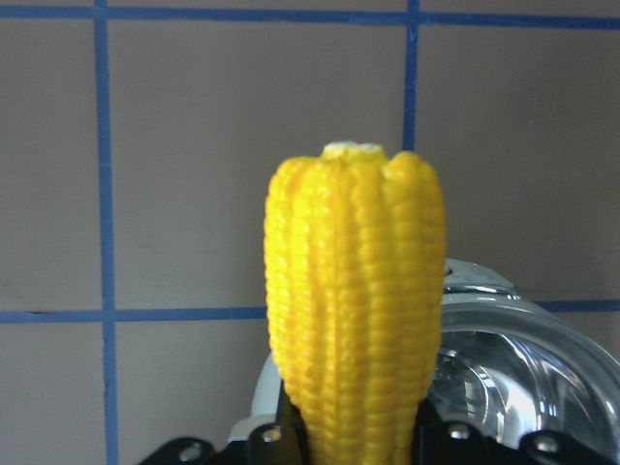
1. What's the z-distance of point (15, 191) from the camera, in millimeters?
353 millimeters.
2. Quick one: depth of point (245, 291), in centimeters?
The depth is 36.8 centimeters.
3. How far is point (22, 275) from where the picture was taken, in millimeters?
I'd say 358 millimeters.
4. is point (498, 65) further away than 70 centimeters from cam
no
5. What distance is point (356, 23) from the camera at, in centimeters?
35.7 centimeters, roughly.
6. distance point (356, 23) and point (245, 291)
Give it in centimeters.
About 23.3 centimeters, straight-line.
